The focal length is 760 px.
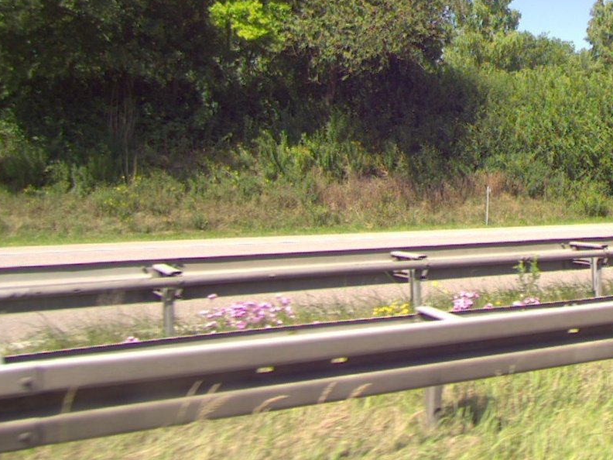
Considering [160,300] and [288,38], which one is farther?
[288,38]

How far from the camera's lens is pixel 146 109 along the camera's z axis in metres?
28.7

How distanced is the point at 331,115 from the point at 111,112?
835 cm

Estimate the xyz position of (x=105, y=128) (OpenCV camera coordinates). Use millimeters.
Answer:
(-6923, -3486, 28103)

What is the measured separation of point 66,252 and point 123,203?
29.9 feet

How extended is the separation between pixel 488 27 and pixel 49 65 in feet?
130

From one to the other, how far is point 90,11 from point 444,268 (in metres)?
20.5

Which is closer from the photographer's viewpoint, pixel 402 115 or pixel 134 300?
pixel 134 300

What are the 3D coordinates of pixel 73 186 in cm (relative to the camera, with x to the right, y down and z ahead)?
(-717, -139, 2540)

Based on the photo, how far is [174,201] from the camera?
2594cm

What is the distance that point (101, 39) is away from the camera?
27.1 metres

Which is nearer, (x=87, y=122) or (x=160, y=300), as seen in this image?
(x=160, y=300)

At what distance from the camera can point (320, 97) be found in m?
33.0

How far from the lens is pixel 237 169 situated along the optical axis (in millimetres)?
27701

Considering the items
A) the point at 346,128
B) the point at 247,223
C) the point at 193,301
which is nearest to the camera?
the point at 193,301

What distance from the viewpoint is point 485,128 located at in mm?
32892

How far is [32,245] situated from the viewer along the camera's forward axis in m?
18.3

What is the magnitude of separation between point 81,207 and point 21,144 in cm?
277

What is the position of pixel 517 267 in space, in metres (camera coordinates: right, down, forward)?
(2.04, 0.36, 7.21)

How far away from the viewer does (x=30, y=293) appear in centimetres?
524

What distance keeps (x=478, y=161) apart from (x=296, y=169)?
8216 millimetres

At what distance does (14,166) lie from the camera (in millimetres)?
25103

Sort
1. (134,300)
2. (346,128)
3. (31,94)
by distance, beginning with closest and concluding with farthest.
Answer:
(134,300), (31,94), (346,128)
